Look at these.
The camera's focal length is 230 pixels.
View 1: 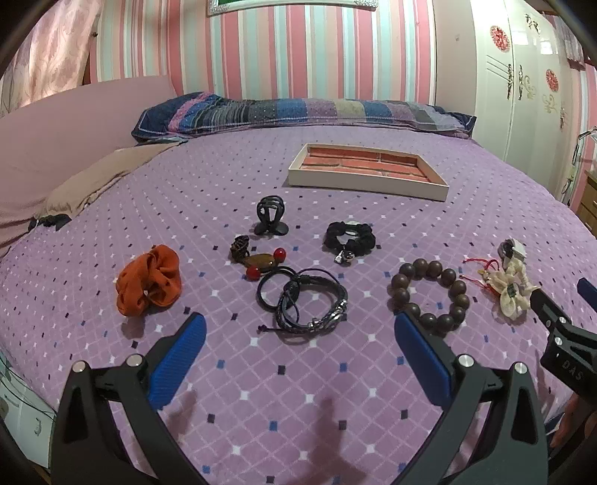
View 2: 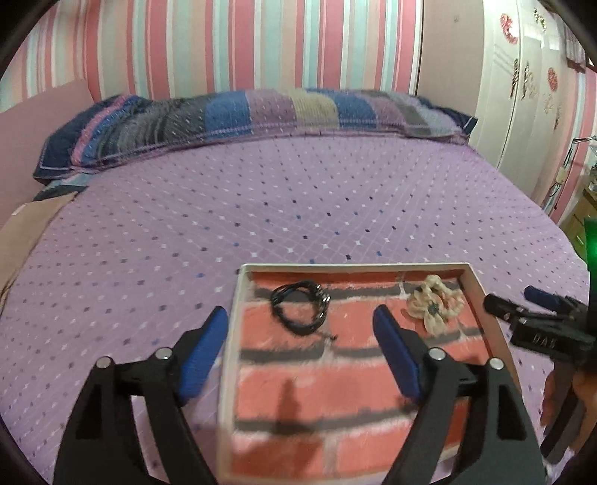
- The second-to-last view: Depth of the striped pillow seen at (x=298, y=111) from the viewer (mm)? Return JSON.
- {"answer_mm": 1105}
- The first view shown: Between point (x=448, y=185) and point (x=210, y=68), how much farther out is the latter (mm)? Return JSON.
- {"answer_mm": 911}
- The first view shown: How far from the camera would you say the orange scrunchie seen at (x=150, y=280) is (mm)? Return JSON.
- {"answer_mm": 187}
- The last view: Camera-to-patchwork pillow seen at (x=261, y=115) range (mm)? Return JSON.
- {"answer_mm": 716}
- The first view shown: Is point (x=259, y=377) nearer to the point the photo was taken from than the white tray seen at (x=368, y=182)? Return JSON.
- {"answer": true}
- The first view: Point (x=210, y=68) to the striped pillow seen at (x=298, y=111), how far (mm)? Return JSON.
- {"answer_mm": 1078}
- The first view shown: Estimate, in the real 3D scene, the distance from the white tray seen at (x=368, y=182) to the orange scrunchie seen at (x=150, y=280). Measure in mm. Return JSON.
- {"answer_mm": 390}
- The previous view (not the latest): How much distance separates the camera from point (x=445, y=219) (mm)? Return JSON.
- {"answer_mm": 338}
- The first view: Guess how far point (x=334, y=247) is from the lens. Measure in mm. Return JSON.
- {"answer_mm": 281}
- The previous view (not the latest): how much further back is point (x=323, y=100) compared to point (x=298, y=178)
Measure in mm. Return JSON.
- {"answer_mm": 714}
